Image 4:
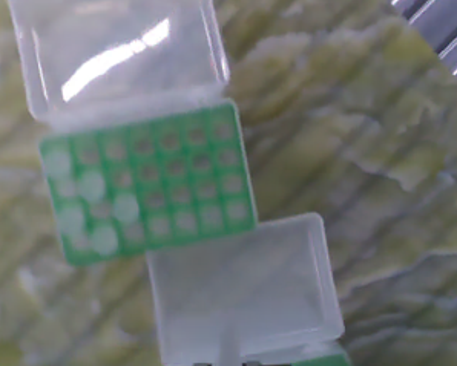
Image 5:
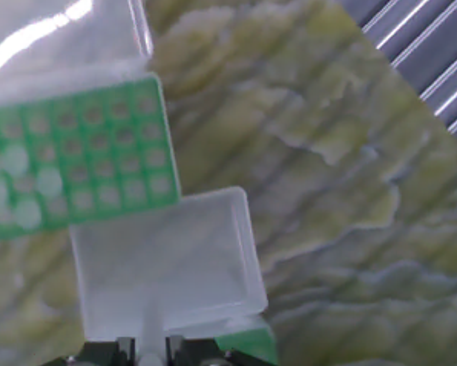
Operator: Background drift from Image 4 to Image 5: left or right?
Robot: left
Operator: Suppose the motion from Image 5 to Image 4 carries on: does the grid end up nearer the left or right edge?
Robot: right
